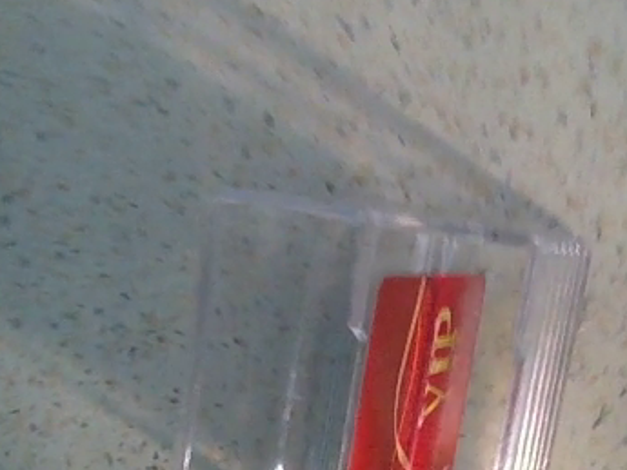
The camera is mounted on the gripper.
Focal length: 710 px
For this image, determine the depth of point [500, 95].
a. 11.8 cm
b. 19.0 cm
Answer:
b
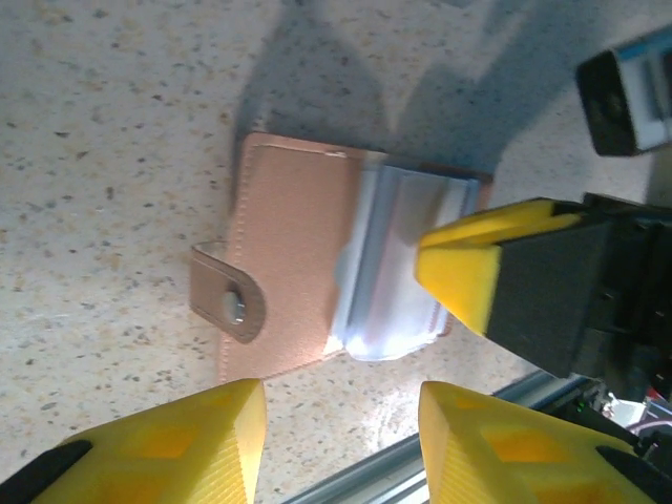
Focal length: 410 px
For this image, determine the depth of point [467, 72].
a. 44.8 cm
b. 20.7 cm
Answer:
b
